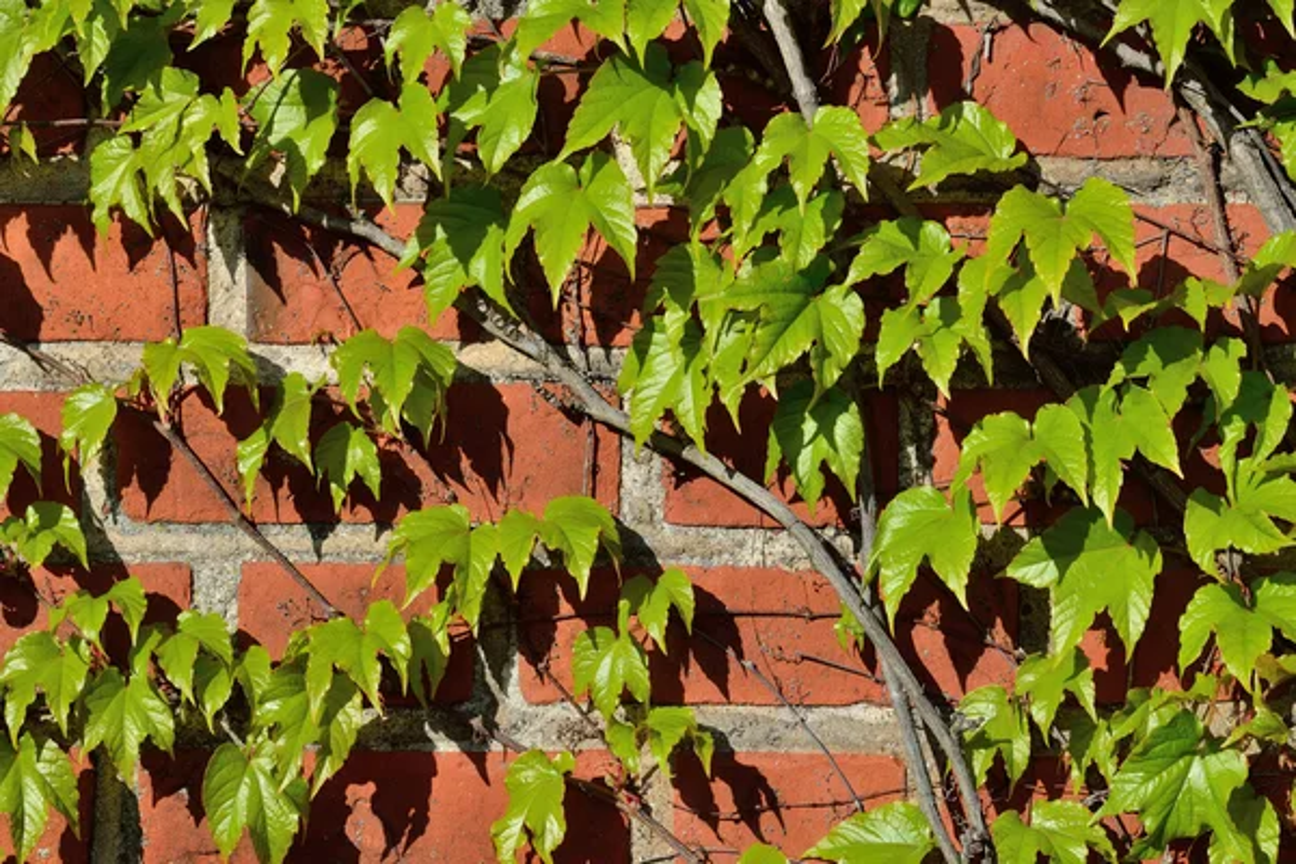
Operator: How long is the red brick located at (454, 465) from one end to the other in cm?
Robot: 24.4
Operator: Looking at the thin branch located at (1223, 232), how wide is it in cm?
Robot: 0.6
Operator: Compared to 9.3 cm, is the green leaf located at (1091, 575) wider?
Robot: No
